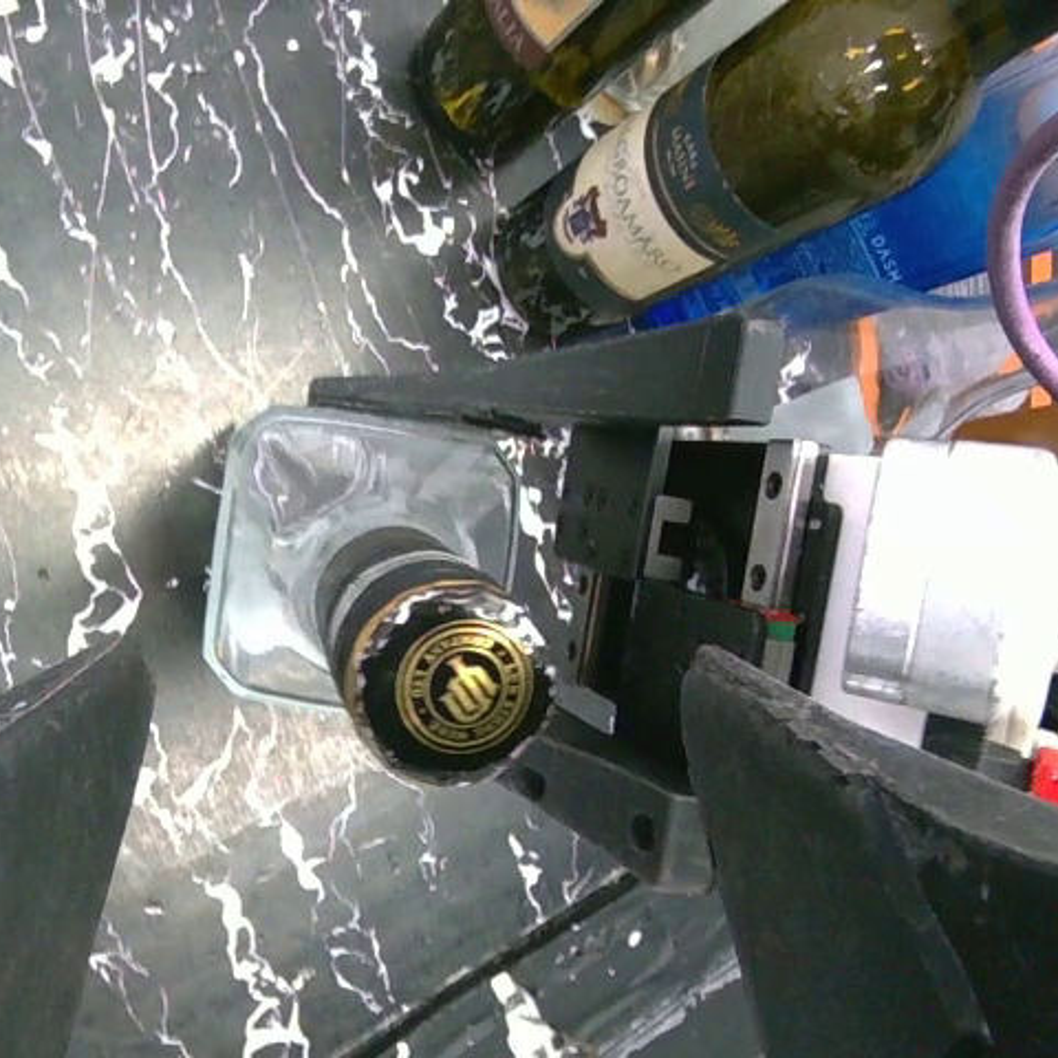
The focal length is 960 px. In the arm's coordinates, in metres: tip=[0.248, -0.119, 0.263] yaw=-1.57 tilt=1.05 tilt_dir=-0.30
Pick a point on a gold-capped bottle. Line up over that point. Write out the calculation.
Gold-capped bottle: at (444, 693)
Spot straight below the gripper: (122, 641)
Error right in the picture ≈ 0.007 m
Error up in the picture ≈ -0.007 m
Picture right, in the arm's axes = (cos(yaw), sin(yaw)) = (cos(-1.57), sin(-1.57)) = (0.001, -1.000)
Picture up, in the arm's axes = (-sin(yaw), cos(yaw)) = (1.000, 0.001)
Move = error right × picture right + error up × picture up = 0.007 × (0.001, -1.000) + (-0.007) × (1.000, 0.001) = (-0.007, -0.007) m
Target = tip + move = (0.248, -0.119) + (-0.007, -0.007) = (0.241, -0.126) m
Distance to move = √((-0.007)² + (-0.007)²) = 0.010 m
Lined up before the move (within 0.02 m)? 0.010 < 0.02, so yes
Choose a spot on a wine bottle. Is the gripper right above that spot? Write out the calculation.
Wine bottle: at (814, 120)
Spot straight below the gripper: (122, 641)
Error right in the picture ≈ 0.174 m
Error up in the picture ≈ 0.164 m
Picture right, in the arm's axes = (cos(yaw), sin(yaw)) = (cos(-1.57), sin(-1.57)) = (0.001, -1.000)
Picture up, in the arm's axes = (-sin(yaw), cos(yaw)) = (1.000, 0.001)
Move = error right × picture right + error up × picture up = 0.174 × (0.001, -1.000) + 0.164 × (1.000, 0.001) = (0.164, -0.174) m
Target = tip + move = (0.248, -0.119) + (0.164, -0.174) = (0.412, -0.293) m
Distance to move = √(0.164² + (-0.174)²) = 0.239 m
Lined up (within 0.02 m)? 0.239 ≥ 0.02, so no
